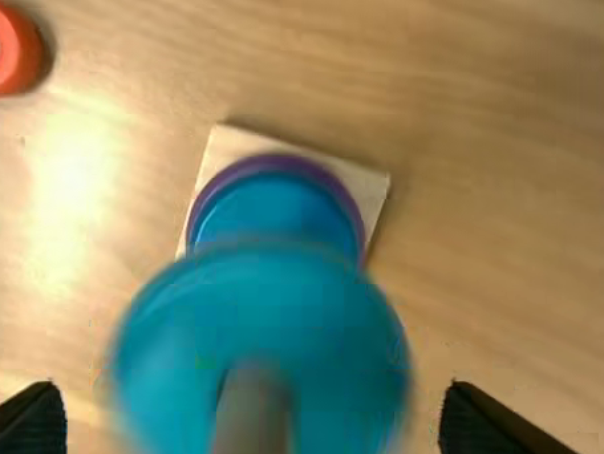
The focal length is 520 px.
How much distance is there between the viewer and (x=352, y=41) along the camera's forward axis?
0.779 ft

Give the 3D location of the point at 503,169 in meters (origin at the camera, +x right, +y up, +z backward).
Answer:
(0.095, 0.028, -0.254)

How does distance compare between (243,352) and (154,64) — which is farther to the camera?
(154,64)

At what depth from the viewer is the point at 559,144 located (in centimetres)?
25.3

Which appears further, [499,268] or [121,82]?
[499,268]

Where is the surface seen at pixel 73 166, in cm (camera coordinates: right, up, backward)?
(-11.3, 3.0, -24.4)

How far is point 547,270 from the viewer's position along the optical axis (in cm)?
26.7

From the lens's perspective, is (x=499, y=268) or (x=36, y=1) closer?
(x=36, y=1)

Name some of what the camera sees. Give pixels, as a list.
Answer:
- blue ring (166, 353)

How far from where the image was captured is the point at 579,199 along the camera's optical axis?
10.22 inches

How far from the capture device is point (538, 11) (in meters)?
0.238

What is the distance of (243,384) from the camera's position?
0.100 metres

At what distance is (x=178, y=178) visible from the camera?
0.248m

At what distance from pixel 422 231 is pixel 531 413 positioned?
11.8 cm

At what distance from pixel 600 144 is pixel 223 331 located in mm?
222

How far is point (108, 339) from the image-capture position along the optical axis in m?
0.266

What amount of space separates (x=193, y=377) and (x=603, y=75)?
23.4 cm

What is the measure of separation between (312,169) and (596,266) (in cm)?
15.8
